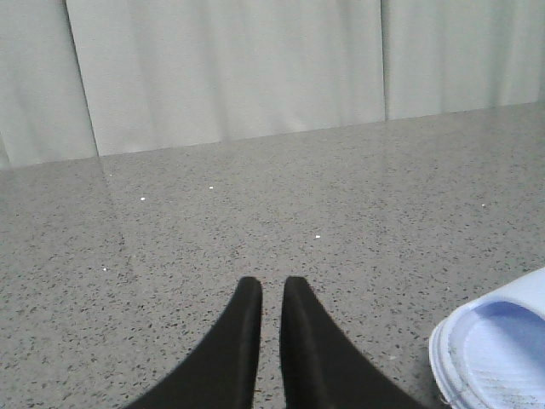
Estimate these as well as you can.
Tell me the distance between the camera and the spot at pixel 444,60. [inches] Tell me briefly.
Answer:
25.8 inches.
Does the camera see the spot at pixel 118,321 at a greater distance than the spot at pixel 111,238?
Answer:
no
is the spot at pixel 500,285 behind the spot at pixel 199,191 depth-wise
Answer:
no
